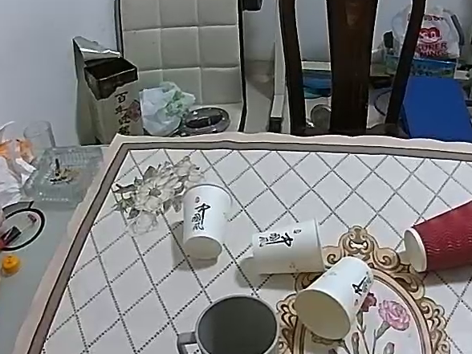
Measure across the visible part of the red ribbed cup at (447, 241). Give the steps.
Physical size ≈ 8.2 cm
Opposite edges: (436, 215), (460, 270)
Size in pixels = sqrt((460 - 436)^2 + (270 - 215)^2) = 60 px
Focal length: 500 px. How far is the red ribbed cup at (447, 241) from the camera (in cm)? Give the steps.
Depth = focal length * physical size / size in pixels = 500 * 8.2 / 60 = 68.3 cm
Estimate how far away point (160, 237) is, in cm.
70.7
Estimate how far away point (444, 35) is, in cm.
206.1
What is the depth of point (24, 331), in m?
0.580
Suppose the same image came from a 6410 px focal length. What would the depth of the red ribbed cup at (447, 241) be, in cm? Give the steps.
Depth = focal length * physical size / size in pixels = 6410 * 8.2 / 60 = 876.0 cm
